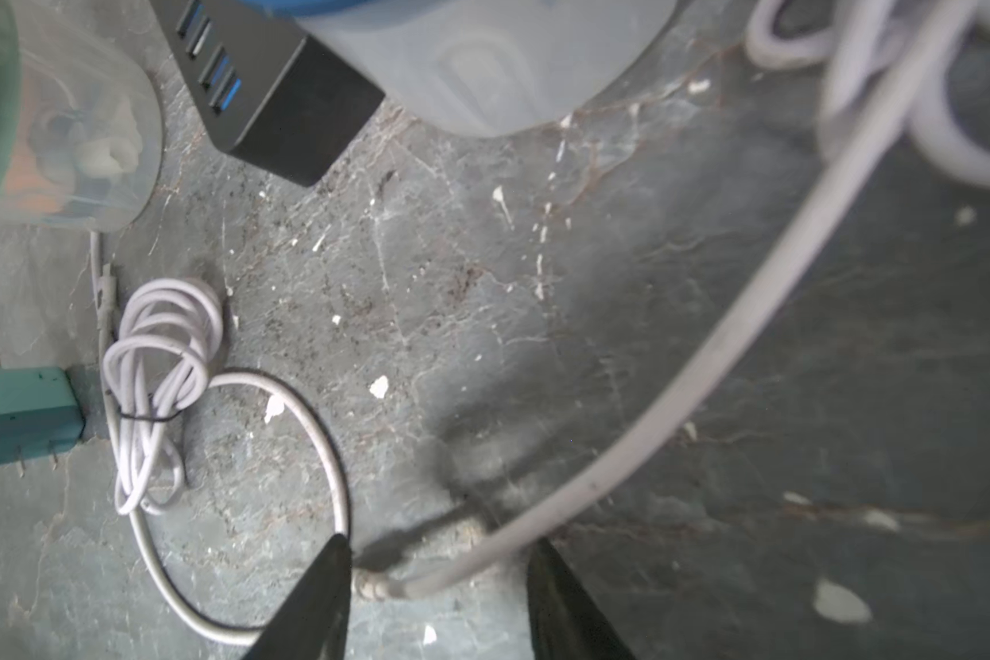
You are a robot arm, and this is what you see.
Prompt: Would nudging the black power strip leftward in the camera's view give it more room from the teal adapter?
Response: No

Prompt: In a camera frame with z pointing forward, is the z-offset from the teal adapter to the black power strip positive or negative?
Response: Negative

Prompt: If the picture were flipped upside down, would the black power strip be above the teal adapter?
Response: No

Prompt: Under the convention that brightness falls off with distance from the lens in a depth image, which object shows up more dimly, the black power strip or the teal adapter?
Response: The teal adapter

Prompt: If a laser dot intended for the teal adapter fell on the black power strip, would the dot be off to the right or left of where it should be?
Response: Right

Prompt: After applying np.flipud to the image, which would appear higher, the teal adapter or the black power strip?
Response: The teal adapter

